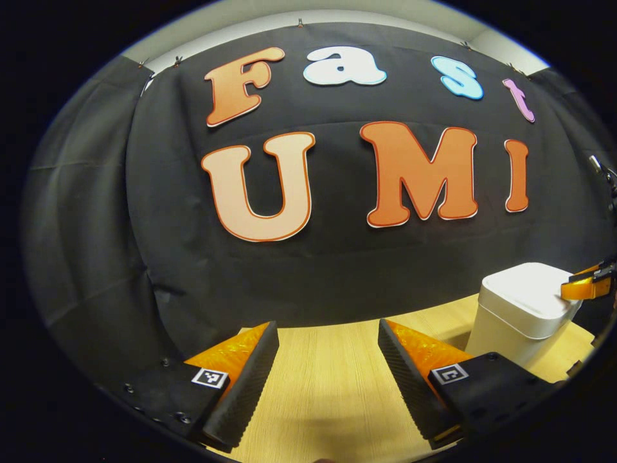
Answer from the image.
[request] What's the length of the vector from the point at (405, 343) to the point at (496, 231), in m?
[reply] Straight line: 0.644 m.
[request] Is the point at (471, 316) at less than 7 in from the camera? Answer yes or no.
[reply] no
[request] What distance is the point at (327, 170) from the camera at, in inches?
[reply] Roughly 18.5 in.
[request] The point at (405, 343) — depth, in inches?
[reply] Looks like 3.7 in.
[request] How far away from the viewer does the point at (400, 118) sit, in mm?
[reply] It's roughly 419 mm from the lens.
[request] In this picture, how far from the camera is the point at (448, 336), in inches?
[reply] Somewhere near 15.0 in.
